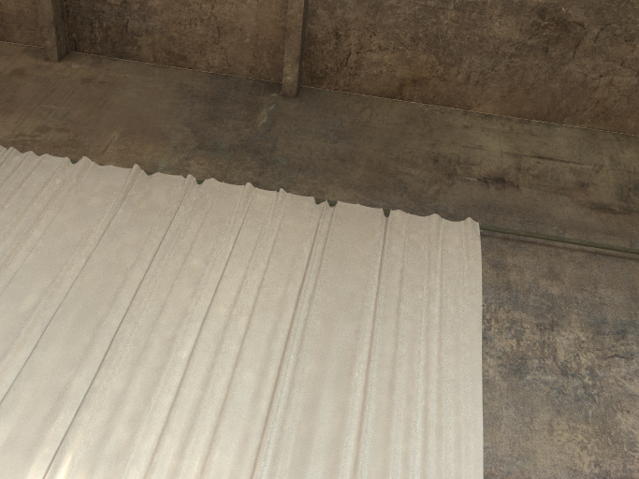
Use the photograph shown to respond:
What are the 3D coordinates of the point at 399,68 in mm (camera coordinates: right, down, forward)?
(1018, -2180, 10822)

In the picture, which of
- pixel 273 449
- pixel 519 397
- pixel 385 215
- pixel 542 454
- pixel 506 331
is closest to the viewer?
pixel 273 449

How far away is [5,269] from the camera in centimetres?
728

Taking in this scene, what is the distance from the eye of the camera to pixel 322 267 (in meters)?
7.67

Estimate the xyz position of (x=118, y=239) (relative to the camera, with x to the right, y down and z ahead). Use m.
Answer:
(-1.90, 0.01, 7.74)

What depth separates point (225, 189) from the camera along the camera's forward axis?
8.61 metres

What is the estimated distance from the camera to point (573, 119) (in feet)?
35.7

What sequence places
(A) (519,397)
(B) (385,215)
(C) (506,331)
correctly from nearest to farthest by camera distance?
(A) (519,397) < (C) (506,331) < (B) (385,215)

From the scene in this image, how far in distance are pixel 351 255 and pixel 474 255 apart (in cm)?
122

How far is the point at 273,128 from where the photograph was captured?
1012cm

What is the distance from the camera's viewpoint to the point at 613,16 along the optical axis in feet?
33.1

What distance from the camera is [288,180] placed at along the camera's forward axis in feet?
30.2

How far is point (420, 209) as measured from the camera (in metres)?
8.98

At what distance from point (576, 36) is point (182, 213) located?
5395mm

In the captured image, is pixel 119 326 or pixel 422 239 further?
pixel 422 239

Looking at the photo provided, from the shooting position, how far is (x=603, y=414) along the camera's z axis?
673 cm

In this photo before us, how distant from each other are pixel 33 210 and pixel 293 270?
8.70ft

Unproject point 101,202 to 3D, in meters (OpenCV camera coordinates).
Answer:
(-2.18, -0.37, 8.22)

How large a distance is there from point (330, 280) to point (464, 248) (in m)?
1.51

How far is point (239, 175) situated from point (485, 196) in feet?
9.01

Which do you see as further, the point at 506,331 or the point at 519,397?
the point at 506,331

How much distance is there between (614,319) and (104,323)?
467 centimetres

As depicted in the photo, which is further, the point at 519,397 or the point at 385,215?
the point at 385,215
